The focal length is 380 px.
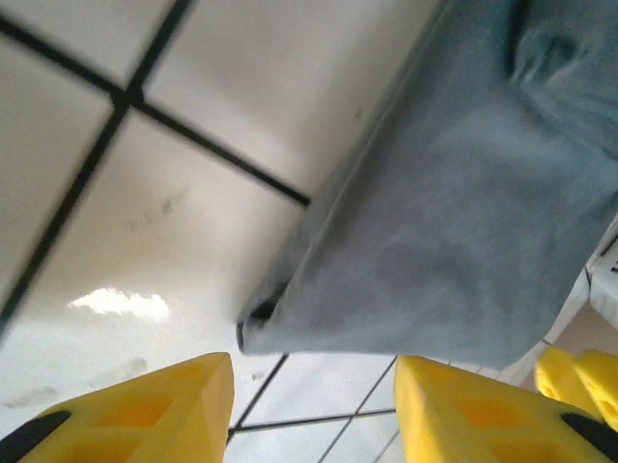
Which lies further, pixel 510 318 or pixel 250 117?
pixel 510 318

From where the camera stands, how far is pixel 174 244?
101 mm

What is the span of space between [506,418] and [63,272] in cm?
9.7

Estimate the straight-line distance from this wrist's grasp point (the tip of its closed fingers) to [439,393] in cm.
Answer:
3.3

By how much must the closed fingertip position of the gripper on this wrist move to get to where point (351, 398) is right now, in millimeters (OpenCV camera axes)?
(25, 63, 130)

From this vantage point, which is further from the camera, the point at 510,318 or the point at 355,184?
the point at 510,318

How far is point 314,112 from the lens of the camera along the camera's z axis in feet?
0.351

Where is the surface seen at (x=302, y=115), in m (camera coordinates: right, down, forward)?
(-0.001, -0.033, 0.105)

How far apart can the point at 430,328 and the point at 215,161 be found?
5.32 inches

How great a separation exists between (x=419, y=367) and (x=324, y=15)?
0.086 metres

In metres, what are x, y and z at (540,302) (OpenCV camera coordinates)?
(0.149, 0.044, 0.242)

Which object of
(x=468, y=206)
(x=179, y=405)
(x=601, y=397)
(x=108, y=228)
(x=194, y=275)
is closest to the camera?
(x=179, y=405)

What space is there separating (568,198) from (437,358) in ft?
0.371

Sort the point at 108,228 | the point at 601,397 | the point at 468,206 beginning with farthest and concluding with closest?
1. the point at 601,397
2. the point at 468,206
3. the point at 108,228

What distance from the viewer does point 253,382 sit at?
154 millimetres

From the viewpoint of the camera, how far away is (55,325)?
0.092 meters

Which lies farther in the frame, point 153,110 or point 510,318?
point 510,318

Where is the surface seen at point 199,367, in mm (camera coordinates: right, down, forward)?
(-23, 29, 82)

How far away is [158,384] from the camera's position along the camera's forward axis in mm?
74

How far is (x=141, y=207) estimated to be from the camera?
0.298ft

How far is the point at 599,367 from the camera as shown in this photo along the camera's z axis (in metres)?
0.217

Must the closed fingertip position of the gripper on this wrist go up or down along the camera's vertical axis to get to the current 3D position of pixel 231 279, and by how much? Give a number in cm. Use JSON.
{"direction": "up", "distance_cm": 2.0}

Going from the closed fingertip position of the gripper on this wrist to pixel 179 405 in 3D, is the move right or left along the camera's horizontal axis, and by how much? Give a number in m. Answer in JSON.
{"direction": "left", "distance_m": 0.024}

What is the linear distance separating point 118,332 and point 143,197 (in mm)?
41

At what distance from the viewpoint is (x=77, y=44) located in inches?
2.70

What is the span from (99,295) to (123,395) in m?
0.034

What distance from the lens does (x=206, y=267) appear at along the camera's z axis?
111 mm
